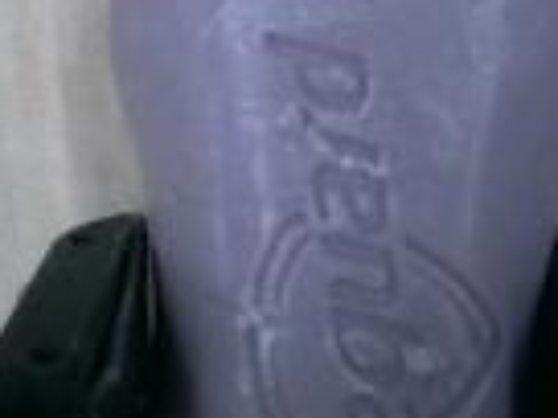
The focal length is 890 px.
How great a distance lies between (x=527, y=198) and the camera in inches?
3.11

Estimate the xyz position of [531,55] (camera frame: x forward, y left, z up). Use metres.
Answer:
(0.075, -0.021, 0.013)

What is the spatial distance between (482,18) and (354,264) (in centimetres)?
2.3

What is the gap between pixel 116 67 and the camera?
8.5 centimetres

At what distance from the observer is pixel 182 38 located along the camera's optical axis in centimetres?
7.6

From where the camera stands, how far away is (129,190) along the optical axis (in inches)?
4.54

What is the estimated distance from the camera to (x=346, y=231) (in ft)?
0.244

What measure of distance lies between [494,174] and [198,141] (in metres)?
0.025

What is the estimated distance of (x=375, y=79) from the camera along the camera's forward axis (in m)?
0.073

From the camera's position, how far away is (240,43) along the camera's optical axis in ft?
0.241

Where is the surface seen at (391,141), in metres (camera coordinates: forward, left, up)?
(0.073, -0.009, 0.006)

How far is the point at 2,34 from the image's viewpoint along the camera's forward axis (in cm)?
11.5

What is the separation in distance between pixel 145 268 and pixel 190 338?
13 millimetres

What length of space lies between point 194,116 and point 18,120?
0.155ft

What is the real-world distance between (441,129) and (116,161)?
54 mm

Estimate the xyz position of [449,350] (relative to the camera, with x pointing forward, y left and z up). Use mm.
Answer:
(76, -14, -12)

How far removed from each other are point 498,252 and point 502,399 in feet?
0.043

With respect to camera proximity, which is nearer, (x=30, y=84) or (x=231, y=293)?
(x=231, y=293)

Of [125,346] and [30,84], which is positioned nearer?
[125,346]

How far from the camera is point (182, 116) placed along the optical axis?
0.077 m
